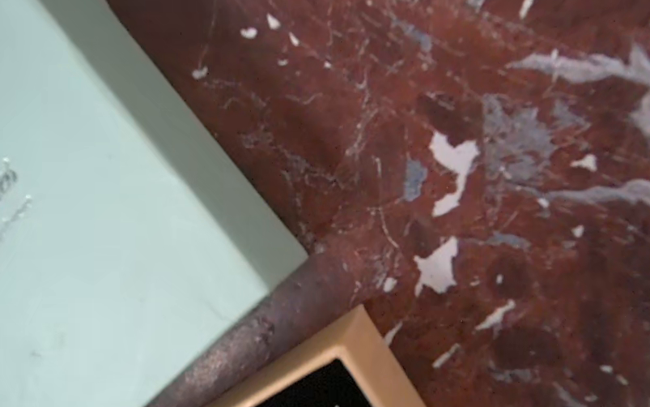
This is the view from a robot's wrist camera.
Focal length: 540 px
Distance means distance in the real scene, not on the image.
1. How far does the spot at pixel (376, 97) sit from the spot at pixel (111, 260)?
~6.6 centimeters
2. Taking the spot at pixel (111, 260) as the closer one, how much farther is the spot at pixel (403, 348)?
~2.9 centimeters
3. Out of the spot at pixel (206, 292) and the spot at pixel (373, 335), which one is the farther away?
the spot at pixel (373, 335)
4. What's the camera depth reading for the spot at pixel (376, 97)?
~12.7 centimeters
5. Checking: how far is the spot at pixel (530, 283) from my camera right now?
~12.4 centimeters
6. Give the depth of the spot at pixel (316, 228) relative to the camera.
~13.1 centimeters
